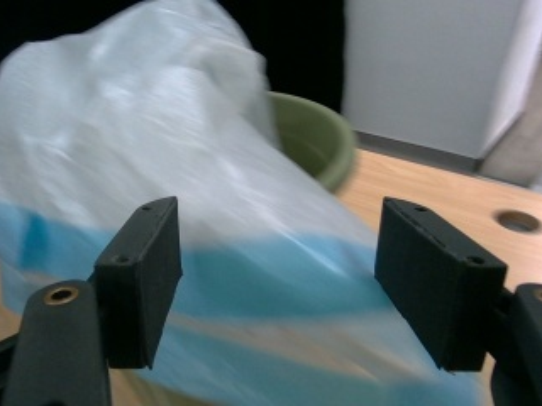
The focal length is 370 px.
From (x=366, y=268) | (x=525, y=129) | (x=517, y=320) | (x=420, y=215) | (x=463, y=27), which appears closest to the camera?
(x=517, y=320)

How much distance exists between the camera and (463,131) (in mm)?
1785

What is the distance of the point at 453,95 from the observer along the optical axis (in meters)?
1.75

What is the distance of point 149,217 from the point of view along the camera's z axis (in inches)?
3.44

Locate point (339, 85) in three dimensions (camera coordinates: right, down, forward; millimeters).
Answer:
(371, -645, 2041)

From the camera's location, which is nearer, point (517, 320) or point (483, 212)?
point (517, 320)

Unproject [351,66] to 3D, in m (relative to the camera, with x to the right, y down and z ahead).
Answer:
(0.428, -0.732, 2.003)

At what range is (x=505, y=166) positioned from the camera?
1.84 metres

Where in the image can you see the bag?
[143, 153]

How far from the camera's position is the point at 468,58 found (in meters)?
1.65

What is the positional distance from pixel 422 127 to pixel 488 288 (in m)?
1.99

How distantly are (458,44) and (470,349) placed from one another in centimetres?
189.1

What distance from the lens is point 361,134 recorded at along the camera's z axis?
2116mm

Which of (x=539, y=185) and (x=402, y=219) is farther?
(x=539, y=185)

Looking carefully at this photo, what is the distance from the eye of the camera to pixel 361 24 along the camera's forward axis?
1.88 metres

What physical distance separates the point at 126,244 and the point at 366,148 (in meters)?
2.14

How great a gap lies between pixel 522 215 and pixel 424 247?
1.576 feet

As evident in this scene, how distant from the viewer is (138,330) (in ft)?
0.23
